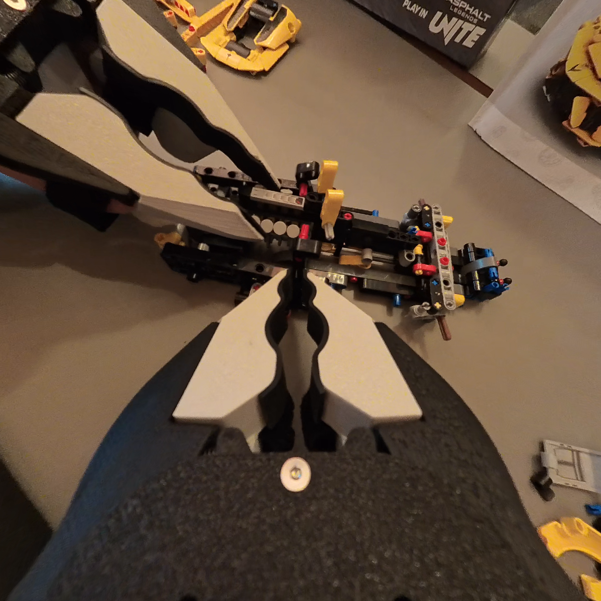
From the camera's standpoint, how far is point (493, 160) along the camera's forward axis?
0.824 ft

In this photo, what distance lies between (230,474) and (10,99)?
5.48 inches

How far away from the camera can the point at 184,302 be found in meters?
0.168

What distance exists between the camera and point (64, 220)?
0.574ft

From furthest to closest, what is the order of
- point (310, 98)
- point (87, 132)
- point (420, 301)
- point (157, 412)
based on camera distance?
point (310, 98)
point (420, 301)
point (87, 132)
point (157, 412)

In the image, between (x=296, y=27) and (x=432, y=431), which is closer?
(x=432, y=431)

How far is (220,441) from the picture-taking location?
5.8cm

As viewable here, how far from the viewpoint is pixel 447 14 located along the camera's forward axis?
0.268 m

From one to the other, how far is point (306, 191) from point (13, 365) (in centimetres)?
19.8

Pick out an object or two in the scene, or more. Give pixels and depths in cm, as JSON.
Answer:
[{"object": "dark box", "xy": [455, 26], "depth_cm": 27.1}, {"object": "chassis", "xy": [357, 234], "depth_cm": 16.0}]

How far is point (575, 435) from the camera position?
172 millimetres

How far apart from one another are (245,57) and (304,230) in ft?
0.736

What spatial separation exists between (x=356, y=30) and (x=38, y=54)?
0.335 m

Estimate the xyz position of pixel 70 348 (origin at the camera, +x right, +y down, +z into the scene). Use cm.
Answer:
(-13.7, 2.8, 15.0)

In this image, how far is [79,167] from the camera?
0.316ft

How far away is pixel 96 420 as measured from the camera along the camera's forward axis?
0.461 ft

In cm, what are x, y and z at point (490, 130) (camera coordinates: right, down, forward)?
(18.8, -16.8, 24.9)

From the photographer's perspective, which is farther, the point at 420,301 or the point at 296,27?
the point at 296,27
